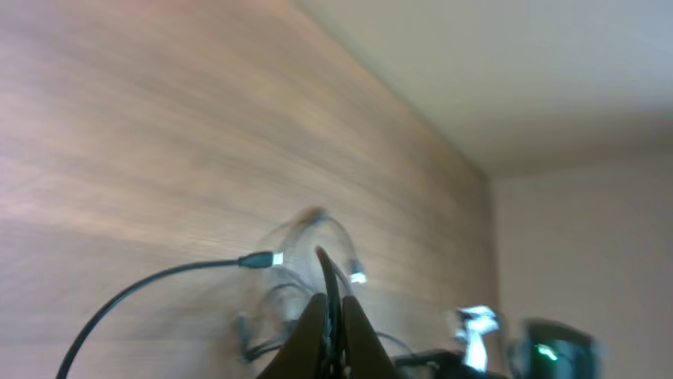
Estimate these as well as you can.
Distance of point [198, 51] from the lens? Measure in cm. Roughly 37.7 cm.
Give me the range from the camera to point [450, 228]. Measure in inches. 31.2 in or so.
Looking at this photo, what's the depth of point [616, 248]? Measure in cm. Depth: 83.5 cm.
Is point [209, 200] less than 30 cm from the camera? No.
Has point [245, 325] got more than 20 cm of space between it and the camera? Yes.
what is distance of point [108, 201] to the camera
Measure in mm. Maybe 289 mm.
